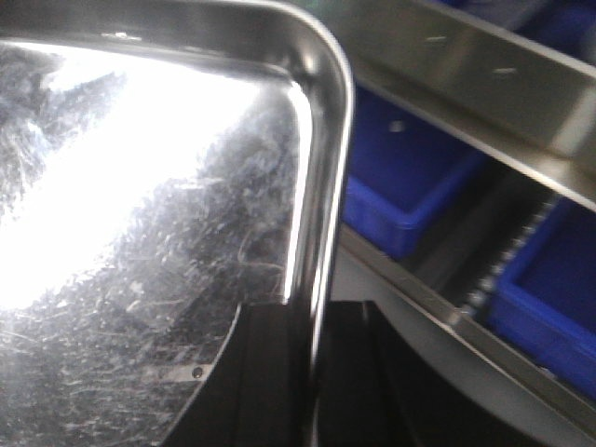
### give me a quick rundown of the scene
A shiny metal tray or pan with a rounded rim fills the left side, with a dark shape against its lower edge. Behind it, out of focus, are blue bins and metal rails running diagonally.

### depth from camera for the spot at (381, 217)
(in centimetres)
The spot at (381, 217) sits 82.4 centimetres from the camera.

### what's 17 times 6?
102

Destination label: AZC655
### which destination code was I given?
AZC655

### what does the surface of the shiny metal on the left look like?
It's smooth and reflective, with a bright white glare and some dark scuffs or smudges.

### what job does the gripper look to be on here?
Probably handling the metal tray

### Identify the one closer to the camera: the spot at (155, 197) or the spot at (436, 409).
In the comparison between the spot at (155, 197) and the spot at (436, 409), the closer to the camera is the spot at (436, 409).

